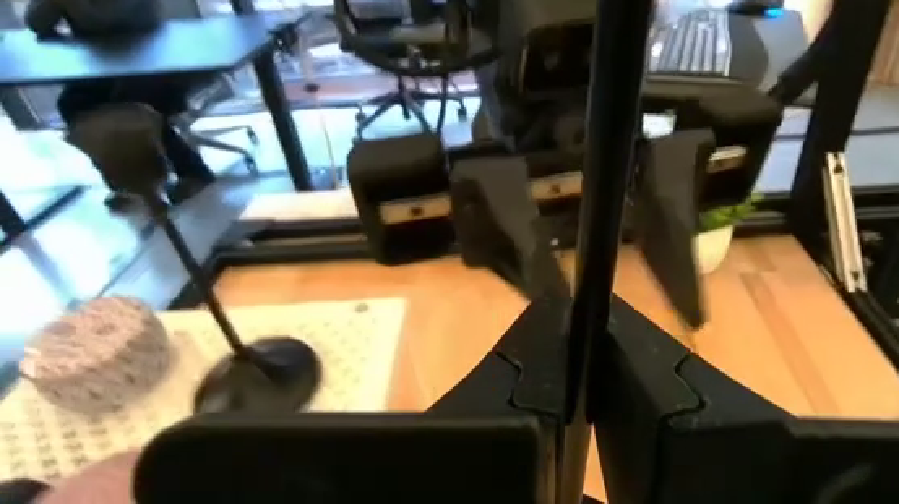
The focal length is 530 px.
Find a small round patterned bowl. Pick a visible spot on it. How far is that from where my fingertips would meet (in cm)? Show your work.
Where the fingertips would meet: at (571, 309), depth ≈ 11.0 cm
Small round patterned bowl: at (98, 358), depth ≈ 28.4 cm
Ahead = object depth - fingertip depth = 28.4 - 11.0 = 17.4 cm
Right of the fingertips ≈ -24.2 cm
Down from the fingertips ≈ 5.8 cm
Distance = sqrt(ahead^2 + right^2 + down^2) = sqrt(17.4^2 + (-24.2)^2 + 5.8^2) = 30.4 cm
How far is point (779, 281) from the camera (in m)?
0.59
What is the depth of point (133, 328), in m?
0.30
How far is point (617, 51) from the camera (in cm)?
6.1
